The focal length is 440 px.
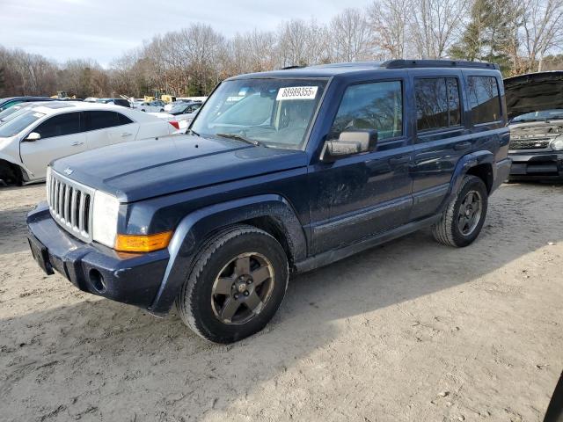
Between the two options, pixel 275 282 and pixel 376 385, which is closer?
pixel 376 385

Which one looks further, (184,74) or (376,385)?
(184,74)

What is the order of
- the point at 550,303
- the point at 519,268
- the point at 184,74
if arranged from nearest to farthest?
the point at 550,303 → the point at 519,268 → the point at 184,74

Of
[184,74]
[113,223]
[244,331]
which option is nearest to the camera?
[113,223]

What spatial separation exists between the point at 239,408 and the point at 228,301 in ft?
2.32

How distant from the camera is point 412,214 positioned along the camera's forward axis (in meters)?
4.16

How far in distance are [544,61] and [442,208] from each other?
29.7 m

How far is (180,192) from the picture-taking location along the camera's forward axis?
2.67 meters

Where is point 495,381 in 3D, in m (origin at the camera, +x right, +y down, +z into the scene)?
(1.31, 1.04, 2.68)

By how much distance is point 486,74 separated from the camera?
499 centimetres

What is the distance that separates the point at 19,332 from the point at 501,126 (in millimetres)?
5324

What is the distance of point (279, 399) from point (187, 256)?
1.00 meters

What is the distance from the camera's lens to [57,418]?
240cm

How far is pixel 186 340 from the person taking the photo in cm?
312

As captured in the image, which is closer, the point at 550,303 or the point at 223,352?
the point at 223,352

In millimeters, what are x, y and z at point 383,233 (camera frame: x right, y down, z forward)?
(922, 202, 3943)

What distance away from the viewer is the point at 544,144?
7.64 metres

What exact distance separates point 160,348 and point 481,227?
3.88 m

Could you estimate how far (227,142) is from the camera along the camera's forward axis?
3.51 m

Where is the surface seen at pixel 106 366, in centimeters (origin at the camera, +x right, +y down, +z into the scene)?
(-114, 101, 284)

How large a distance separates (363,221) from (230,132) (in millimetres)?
1368

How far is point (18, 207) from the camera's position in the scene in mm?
6684

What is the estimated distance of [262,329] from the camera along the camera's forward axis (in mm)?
3217
